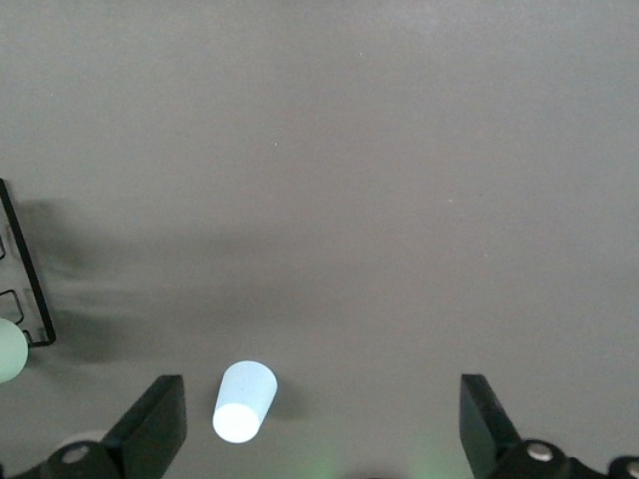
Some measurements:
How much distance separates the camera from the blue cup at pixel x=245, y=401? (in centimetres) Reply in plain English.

The blue cup at pixel x=245, y=401 is at a depth of 58.1 centimeters.

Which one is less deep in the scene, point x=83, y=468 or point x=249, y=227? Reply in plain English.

Checking point x=83, y=468 against point x=249, y=227, the one with less depth is point x=83, y=468.

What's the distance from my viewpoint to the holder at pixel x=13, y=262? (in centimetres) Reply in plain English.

From the lens, the holder at pixel x=13, y=262 is about 62.4 centimeters away.

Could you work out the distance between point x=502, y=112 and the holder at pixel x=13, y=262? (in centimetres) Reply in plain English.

The direct distance between point x=502, y=112 and the holder at pixel x=13, y=262 works out to 64.0 centimeters.

